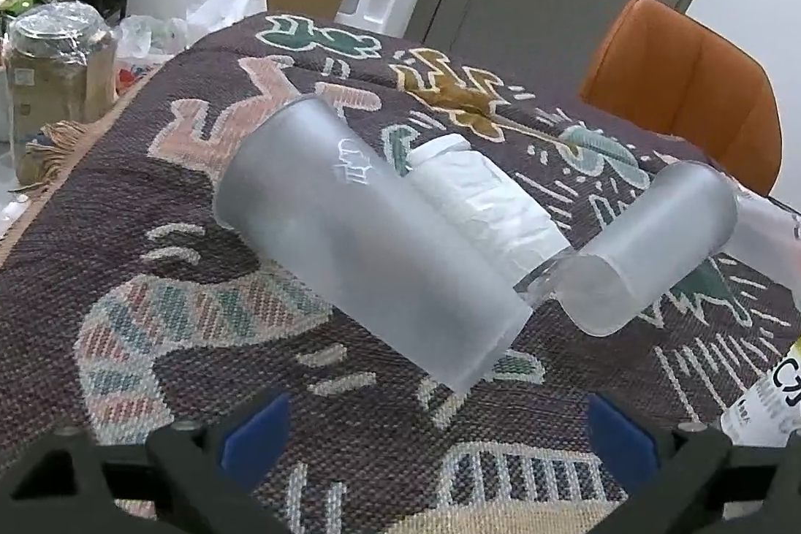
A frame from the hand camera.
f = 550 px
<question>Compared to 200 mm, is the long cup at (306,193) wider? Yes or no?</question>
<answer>No</answer>
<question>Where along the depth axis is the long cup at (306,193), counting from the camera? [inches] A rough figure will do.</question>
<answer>Roughly 9 in</answer>
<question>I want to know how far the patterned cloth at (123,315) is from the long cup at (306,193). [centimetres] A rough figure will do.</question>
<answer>Roughly 10 cm</answer>
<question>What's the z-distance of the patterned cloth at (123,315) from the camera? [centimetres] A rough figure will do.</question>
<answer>Roughly 21 cm</answer>
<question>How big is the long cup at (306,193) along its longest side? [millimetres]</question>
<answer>Roughly 150 mm</answer>
